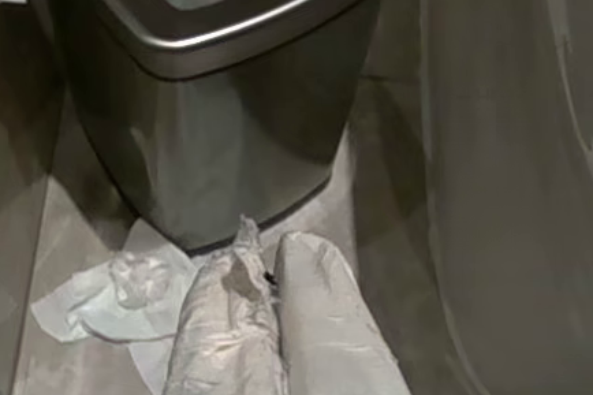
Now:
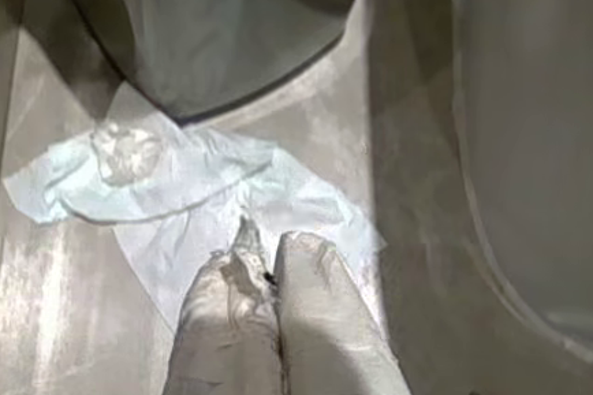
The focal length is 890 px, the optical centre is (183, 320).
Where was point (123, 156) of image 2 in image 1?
[138, 281]
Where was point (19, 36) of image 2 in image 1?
[49, 183]
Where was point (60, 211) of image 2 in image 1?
[81, 331]
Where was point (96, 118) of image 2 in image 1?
[114, 250]
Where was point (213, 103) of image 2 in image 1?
[217, 237]
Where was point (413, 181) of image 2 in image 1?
[397, 304]
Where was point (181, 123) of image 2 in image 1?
[189, 253]
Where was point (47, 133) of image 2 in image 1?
[70, 264]
